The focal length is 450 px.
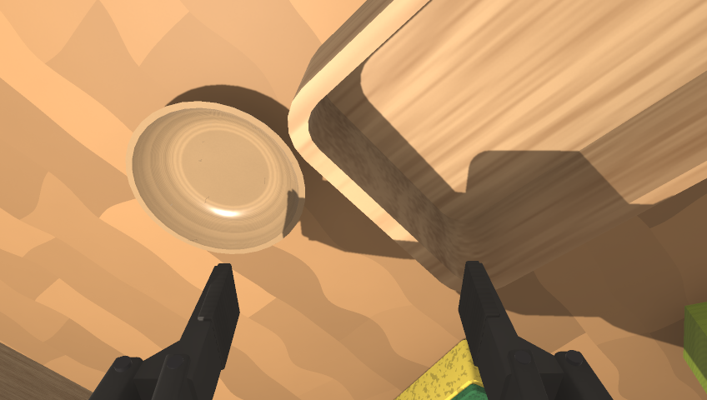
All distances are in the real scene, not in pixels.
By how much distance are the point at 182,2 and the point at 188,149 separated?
0.067 metres

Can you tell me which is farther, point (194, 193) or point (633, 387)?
point (633, 387)

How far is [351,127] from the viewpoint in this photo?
20.3cm

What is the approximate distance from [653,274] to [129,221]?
0.296 m

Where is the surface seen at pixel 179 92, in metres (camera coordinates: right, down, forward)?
(-0.080, -0.050, 0.207)

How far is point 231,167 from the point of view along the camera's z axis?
8.83 inches

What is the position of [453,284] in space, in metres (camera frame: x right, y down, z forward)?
(0.045, 0.038, 0.199)

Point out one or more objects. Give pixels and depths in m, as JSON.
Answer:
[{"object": "bowl", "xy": [215, 177], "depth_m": 0.228}, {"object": "tray", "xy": [506, 122], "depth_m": 0.204}]

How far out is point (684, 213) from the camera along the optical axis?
0.229 meters

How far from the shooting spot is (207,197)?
0.235m

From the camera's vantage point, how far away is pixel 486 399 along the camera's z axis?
10.36 inches

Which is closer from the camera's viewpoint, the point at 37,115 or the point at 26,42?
the point at 26,42

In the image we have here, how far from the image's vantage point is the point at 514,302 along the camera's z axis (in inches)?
10.70

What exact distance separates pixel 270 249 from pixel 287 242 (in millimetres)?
12

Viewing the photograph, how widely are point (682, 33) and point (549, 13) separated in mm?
54

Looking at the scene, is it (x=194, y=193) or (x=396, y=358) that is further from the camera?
(x=396, y=358)

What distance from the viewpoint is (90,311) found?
0.979 feet

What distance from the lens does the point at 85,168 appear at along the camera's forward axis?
0.234 metres
